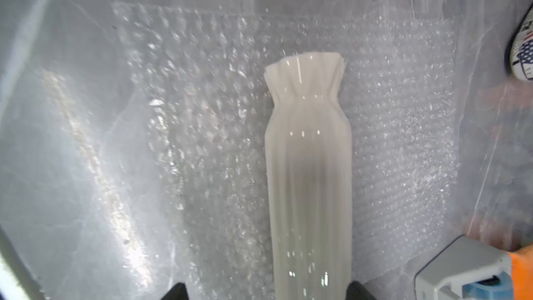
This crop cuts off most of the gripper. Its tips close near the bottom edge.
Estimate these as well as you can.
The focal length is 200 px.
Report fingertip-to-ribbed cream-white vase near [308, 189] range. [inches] 2.6in, roughly.
